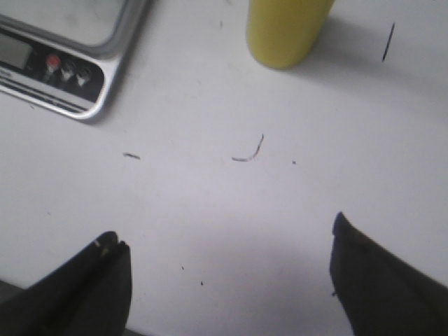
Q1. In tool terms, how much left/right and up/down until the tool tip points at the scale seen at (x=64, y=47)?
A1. Left by 14.2 centimeters; up by 5.6 centimeters

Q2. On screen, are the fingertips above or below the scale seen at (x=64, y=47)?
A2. Below

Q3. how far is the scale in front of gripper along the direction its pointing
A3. 21.9 centimeters

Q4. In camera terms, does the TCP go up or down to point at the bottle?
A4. Up

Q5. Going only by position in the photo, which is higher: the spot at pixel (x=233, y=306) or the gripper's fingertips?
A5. The gripper's fingertips

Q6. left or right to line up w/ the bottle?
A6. Right

